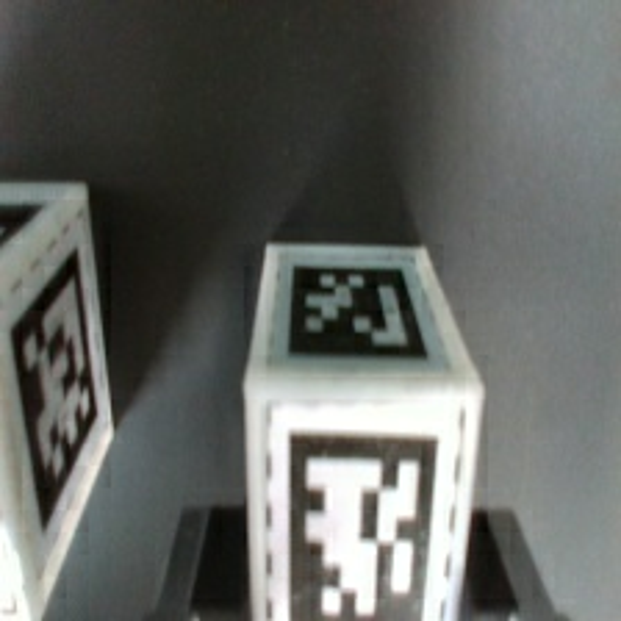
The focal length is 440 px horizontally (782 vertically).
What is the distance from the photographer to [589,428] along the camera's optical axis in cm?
9.7

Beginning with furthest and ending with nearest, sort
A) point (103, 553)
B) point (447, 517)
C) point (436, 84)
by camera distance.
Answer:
point (103, 553), point (436, 84), point (447, 517)

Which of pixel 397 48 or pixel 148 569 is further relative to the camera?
pixel 148 569

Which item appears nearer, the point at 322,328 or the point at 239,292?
the point at 322,328

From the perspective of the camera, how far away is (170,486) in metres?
0.098

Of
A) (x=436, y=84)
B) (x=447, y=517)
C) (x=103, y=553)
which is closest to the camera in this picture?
(x=447, y=517)

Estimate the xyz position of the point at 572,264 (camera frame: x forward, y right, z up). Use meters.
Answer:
(0.088, 0.052, 0.005)

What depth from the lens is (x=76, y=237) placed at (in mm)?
79

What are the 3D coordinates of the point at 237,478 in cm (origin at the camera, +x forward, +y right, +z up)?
(9.8, -1.7, -2.2)

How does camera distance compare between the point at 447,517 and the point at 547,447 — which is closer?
the point at 447,517

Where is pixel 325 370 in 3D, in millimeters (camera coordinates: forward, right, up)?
(55, 1, -5)

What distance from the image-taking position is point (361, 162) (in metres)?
0.082

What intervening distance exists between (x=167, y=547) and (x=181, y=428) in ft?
0.062

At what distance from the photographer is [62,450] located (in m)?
0.075

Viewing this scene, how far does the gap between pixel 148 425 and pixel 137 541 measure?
1.8 centimetres

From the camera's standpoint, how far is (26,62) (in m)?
0.077

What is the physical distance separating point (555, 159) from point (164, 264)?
7.6cm

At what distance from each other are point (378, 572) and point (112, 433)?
0.062 meters

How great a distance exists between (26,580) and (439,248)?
0.251ft

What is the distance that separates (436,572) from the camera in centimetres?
6.0

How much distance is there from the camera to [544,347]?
9.2 cm

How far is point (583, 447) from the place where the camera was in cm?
9.8

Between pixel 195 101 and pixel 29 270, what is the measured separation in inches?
1.21
